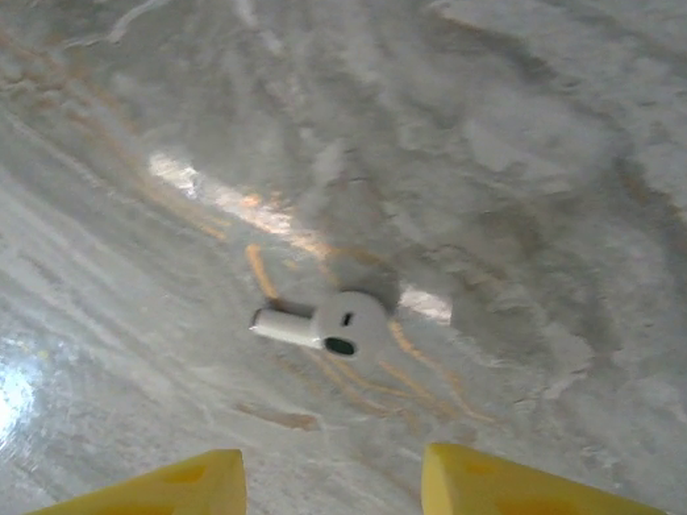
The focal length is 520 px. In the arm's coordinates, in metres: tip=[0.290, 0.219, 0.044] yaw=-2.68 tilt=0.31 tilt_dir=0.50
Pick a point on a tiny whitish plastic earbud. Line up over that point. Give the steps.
Tiny whitish plastic earbud: pixel (348, 327)
Where the gripper would land: (373, 370)
Offset right in the image ≈ -0.002 m
Offset up in the image ≈ 0.020 m
Image right, in the arm's axes = (cos(yaw), sin(yaw)) = (cos(-2.68), sin(-2.68)) = (-0.895, -0.445)
Image up, in the arm's axes = (-sin(yaw), cos(yaw)) = (0.445, -0.895)
Move = offset right * image right + offset up * image up = -0.002 * (-0.895, -0.445) + 0.020 * (0.445, -0.895) = (0.011, -0.017) m
New position = tip + move = (0.290, 0.219) + (0.011, -0.017) = (0.301, 0.202) m
Distance to move = sqrt(0.011^2 + (-0.017)^2) = 0.02025 m
Lined up before the move (within 0.02 m)? 0.02025 >= 0.02, so no
